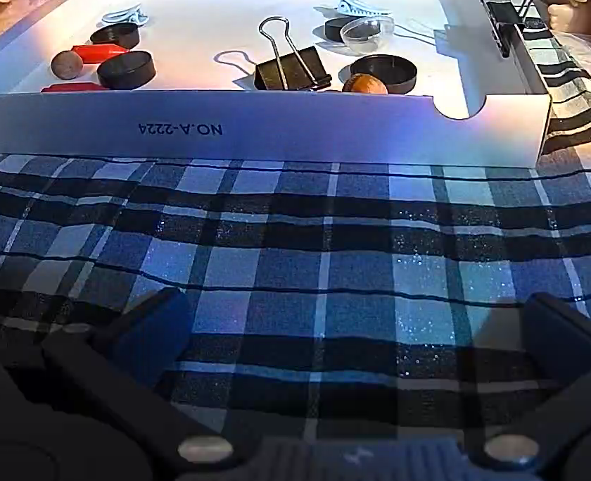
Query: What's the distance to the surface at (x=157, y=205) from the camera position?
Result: It's roughly 0.199 m from the lens.
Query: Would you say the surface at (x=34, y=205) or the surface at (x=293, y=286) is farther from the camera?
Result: The surface at (x=34, y=205) is more distant.
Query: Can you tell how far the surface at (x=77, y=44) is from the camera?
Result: It's roughly 0.331 m from the lens.
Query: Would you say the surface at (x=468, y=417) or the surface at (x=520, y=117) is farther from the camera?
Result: The farther one is the surface at (x=520, y=117).
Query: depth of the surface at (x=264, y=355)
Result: 0.149 m or so.
